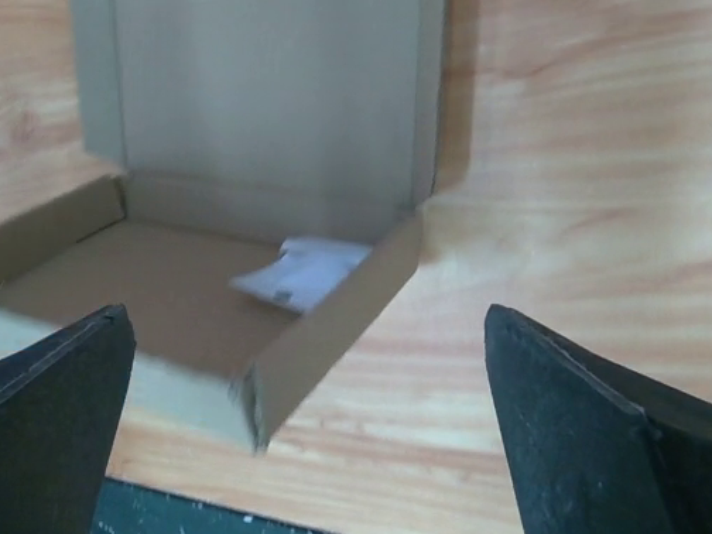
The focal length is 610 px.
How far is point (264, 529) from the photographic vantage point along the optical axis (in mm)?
397

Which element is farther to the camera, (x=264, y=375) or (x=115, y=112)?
(x=115, y=112)

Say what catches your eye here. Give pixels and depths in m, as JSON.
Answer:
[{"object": "white slip", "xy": [301, 270], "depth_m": 0.281}]

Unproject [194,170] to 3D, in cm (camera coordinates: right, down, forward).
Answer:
(-9.4, -5.6, 34.4)

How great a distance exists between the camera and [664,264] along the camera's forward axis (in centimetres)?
25.0

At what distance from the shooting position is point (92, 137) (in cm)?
37.5

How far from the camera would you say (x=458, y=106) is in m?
0.268

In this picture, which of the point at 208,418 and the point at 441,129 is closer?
the point at 208,418

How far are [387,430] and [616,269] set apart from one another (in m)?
0.146

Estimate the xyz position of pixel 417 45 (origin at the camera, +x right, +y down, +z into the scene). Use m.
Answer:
(0.027, -0.098, 0.268)

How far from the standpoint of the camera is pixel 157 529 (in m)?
0.451

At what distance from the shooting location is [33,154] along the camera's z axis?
407mm

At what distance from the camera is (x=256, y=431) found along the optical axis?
188 millimetres

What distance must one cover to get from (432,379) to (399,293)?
5.9 centimetres

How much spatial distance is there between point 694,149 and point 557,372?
0.170 metres

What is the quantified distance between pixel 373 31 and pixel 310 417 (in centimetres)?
21.4

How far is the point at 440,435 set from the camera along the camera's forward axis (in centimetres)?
31.9

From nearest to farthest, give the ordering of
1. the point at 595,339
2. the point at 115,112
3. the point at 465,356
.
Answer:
the point at 595,339, the point at 465,356, the point at 115,112
